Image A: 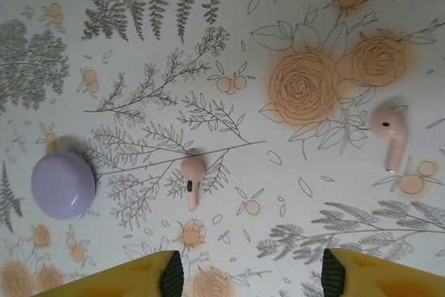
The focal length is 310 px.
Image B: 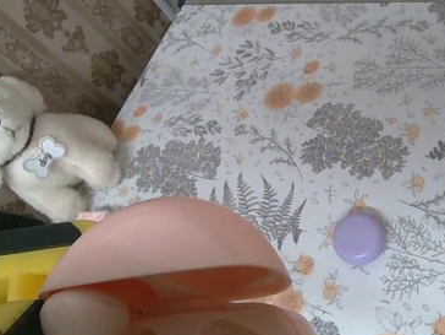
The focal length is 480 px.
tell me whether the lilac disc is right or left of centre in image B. right
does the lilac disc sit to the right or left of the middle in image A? left
